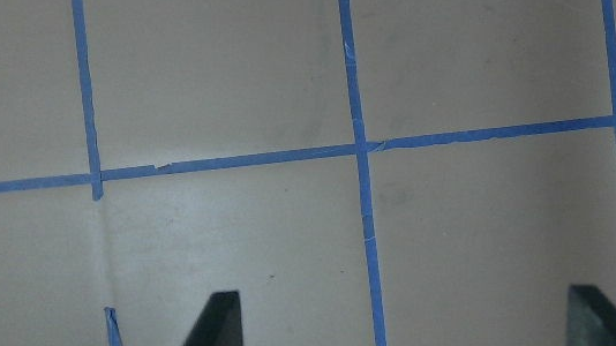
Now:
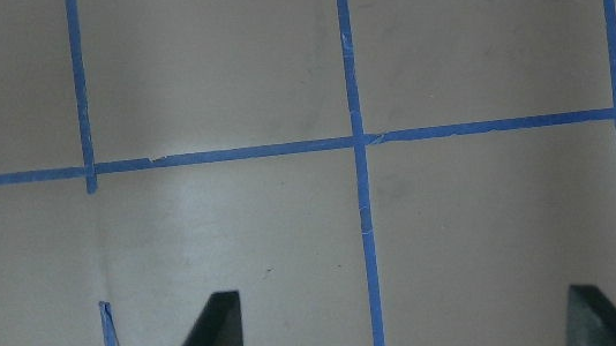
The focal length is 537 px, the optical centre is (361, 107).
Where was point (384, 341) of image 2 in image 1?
out of view
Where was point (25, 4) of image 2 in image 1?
[33, 13]
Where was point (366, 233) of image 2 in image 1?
[368, 239]
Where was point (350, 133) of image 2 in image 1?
[352, 140]
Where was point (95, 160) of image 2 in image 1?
[101, 167]
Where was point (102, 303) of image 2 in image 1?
[107, 308]
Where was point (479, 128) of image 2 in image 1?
[480, 136]
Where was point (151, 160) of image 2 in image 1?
[157, 167]
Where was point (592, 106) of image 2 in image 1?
[592, 114]
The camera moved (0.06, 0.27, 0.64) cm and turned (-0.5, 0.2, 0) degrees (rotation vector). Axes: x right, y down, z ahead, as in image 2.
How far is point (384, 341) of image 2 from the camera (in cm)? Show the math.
Match in image 1: out of view, so can't triangulate
Depth ≈ 49.3 cm
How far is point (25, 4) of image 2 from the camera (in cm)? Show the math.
Match in image 1: (33, 13)
Lens distortion: small
Corrected for the turn = (33, 13) rotated by (0.5, -0.2, 0) degrees = (30, 8)
Shift in x = 30 − 25 = 5 px, too small to triangulate
Depth ≈ 48.2 cm
